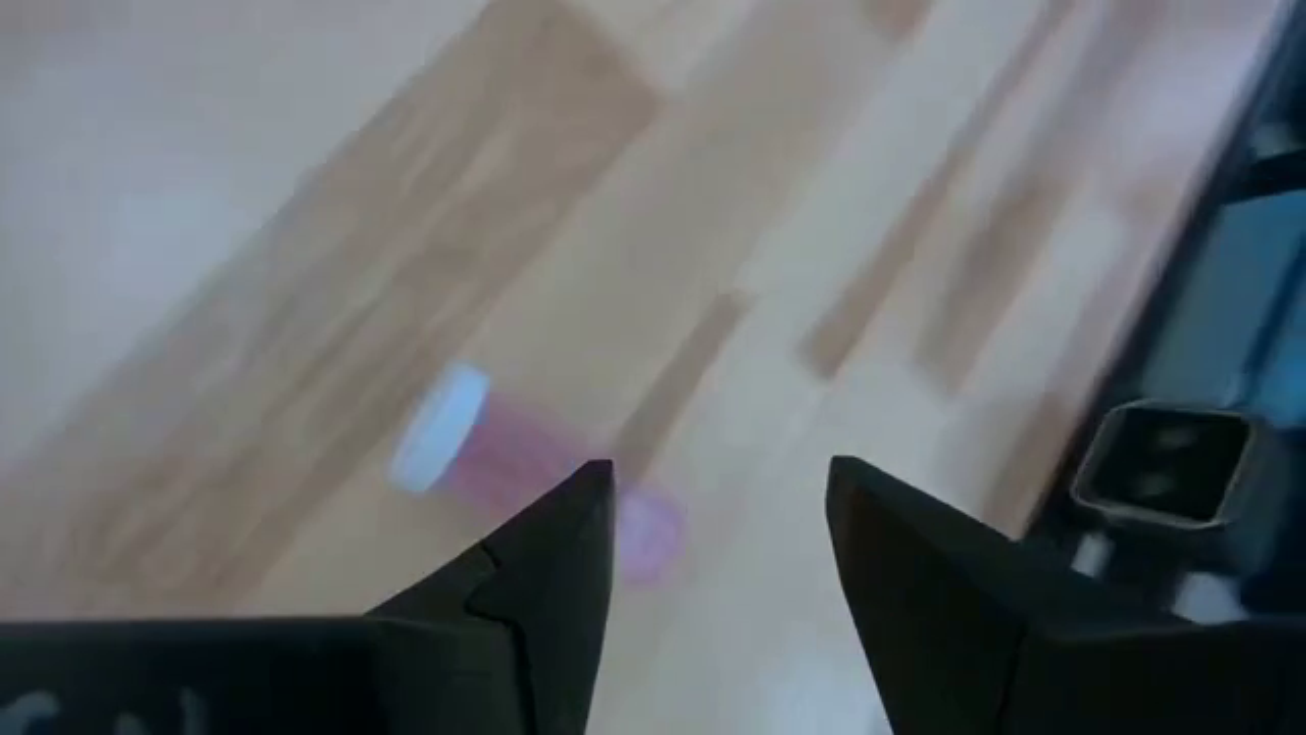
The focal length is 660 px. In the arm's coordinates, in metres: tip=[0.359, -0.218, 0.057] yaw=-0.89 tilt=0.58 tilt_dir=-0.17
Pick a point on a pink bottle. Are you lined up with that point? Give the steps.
Pink bottle: at (519, 460)
Going straight down, the gripper lands at: (583, 454)
Error right in the picture ≈ -0.016 m
Error up in the picture ≈ -0.001 m
Picture right, in the arm's axes = (cos(yaw), sin(yaw)) = (cos(-0.89), sin(-0.89)) = (0.629, -0.777)
Picture up, in the arm's axes = (-sin(yaw), cos(yaw)) = (0.777, 0.629)
Move = error right × picture right + error up × picture up = -0.016 × (0.629, -0.777) + (-0.001) × (0.777, 0.629) = (-0.011, 0.012) m
Goal = tip + move = (0.359, -0.218) + (-0.011, 0.012) = (0.348, -0.206) m
Length of the move = √((-0.011)² + 0.012²) = 0.016 m
Lined up (within 0.02 m)? 0.016 < 0.02, so yes
